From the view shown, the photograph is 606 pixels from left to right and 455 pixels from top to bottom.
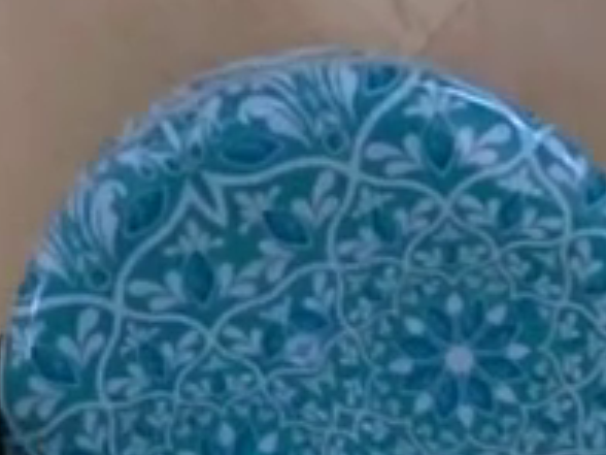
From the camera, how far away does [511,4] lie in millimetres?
120

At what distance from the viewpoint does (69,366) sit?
0.268 feet

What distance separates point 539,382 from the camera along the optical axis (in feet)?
0.282

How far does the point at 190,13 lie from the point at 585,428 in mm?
63

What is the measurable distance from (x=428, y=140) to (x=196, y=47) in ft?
0.146

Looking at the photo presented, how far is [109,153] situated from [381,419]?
0.032m

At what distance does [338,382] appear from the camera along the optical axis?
84 millimetres

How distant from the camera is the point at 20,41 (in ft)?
0.370

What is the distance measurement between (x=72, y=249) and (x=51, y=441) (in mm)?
17

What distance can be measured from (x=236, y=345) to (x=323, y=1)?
5.1 cm

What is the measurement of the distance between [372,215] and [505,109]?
14mm

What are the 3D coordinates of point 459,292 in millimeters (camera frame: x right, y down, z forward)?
(13, 5, 83)

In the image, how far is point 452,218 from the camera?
0.082 m

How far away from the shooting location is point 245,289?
8.1cm

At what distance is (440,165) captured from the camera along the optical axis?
8.1cm

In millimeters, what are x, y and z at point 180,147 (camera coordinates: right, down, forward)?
(-10, -6, 79)

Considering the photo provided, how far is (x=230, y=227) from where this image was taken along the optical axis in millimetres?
80

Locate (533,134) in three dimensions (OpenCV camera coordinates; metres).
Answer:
(0.018, -0.008, 0.082)
